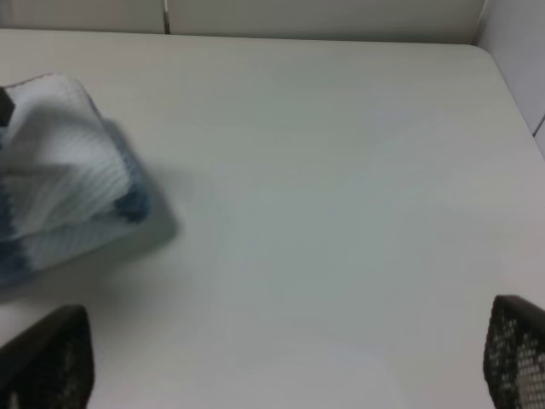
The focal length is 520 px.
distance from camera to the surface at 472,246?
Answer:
~47 cm.
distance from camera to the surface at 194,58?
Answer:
~62 cm.
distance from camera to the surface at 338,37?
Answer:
~66 cm.
